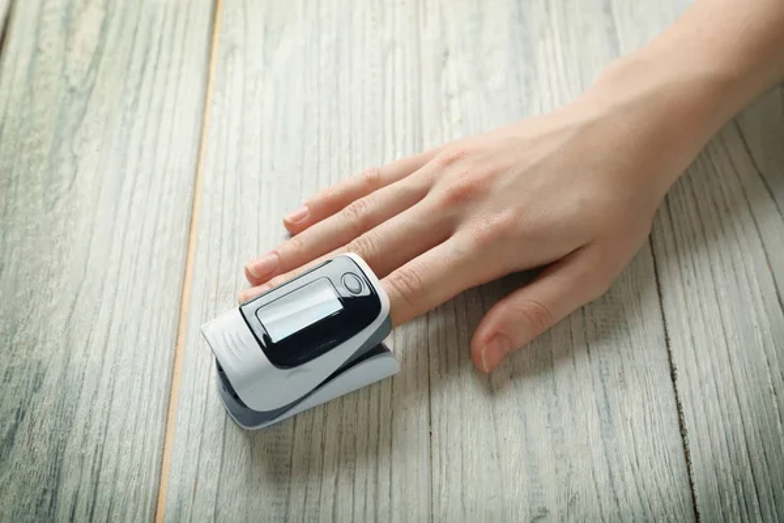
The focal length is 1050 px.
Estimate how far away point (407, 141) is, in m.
0.398
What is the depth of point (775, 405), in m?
0.346
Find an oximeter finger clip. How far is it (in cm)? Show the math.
Location: (303, 343)
Endpoints: (220, 390), (384, 296)
Size in pixels = sqrt((384 - 220)^2 + (390 - 296)^2) = 189 px
Actual size: about 5.8 cm
Depth = focal length * actual size / size in pixels = 1050 * 5.8 / 189 = 32.2 cm
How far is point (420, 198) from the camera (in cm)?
36.6
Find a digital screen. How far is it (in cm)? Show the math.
Location: (299, 309)
Endpoints: (264, 326), (335, 292)
Size in pixels = sqrt((335 - 264)^2 + (326 - 292)^2) = 79 px
Actual size: about 2.4 cm
Depth = focal length * actual size / size in pixels = 1050 * 2.4 / 79 = 31.9 cm
